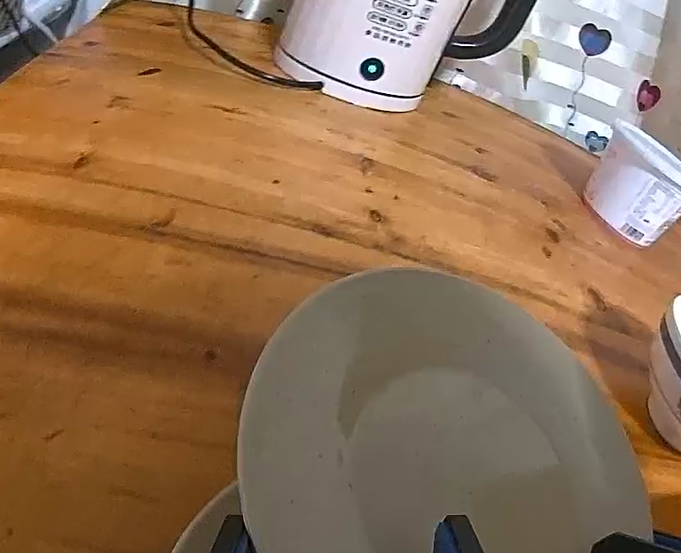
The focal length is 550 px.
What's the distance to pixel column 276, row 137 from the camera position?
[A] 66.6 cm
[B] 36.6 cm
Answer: [B] 36.6 cm
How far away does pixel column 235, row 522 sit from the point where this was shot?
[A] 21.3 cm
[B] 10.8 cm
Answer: [B] 10.8 cm
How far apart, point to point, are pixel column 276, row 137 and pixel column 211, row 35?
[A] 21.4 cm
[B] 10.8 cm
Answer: [A] 21.4 cm
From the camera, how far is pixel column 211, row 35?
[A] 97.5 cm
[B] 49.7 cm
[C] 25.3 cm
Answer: [B] 49.7 cm
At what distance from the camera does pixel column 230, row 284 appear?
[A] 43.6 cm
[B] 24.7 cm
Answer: [B] 24.7 cm
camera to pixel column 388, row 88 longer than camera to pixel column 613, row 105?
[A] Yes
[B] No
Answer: [B] No
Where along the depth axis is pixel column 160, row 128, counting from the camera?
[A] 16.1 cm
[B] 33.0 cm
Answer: [B] 33.0 cm
